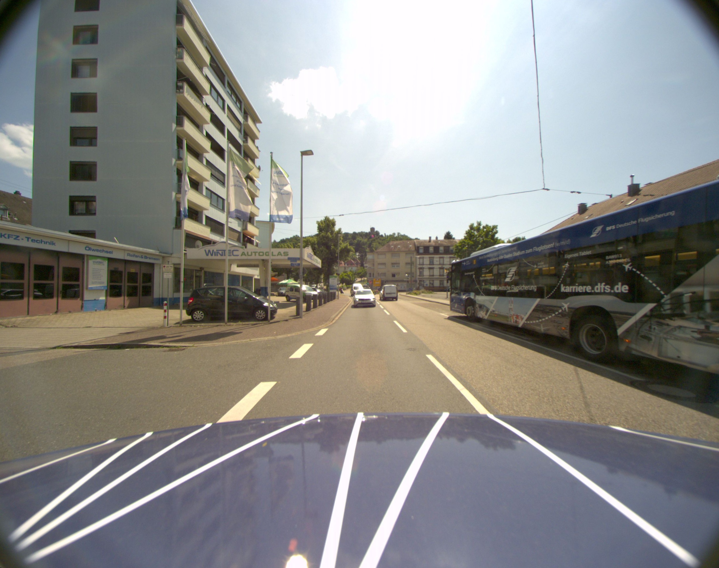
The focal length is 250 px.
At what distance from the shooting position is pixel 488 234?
37.9 metres

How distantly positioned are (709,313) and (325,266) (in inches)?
1608

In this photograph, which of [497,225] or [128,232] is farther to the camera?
[497,225]

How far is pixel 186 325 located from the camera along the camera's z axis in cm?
1105

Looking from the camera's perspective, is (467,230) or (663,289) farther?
(467,230)

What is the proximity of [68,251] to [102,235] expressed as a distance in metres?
8.06

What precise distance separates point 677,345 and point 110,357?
1159cm

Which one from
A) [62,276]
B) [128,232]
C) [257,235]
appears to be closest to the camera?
[62,276]

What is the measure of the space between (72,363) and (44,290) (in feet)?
46.3

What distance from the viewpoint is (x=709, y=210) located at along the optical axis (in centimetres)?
333

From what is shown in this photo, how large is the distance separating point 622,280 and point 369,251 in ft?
247

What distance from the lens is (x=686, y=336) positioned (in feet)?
11.6

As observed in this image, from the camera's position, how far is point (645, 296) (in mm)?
4869

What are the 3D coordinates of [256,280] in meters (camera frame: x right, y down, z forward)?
(-16.46, -0.94, 39.81)

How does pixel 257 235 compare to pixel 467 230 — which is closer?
pixel 257 235

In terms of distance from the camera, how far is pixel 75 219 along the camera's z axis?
19.2 metres

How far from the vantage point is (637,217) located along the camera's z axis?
166 inches

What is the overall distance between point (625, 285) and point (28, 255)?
21.5 meters

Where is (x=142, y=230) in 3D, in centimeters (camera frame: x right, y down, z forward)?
(-1660, -424, 1916)

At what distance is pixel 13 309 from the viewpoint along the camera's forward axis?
11.1 meters

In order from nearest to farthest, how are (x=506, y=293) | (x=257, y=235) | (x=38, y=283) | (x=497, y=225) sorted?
(x=506, y=293)
(x=38, y=283)
(x=257, y=235)
(x=497, y=225)

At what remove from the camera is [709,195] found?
331 centimetres

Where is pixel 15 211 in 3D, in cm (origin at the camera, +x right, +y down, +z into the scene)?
(-5305, -1153, 3883)
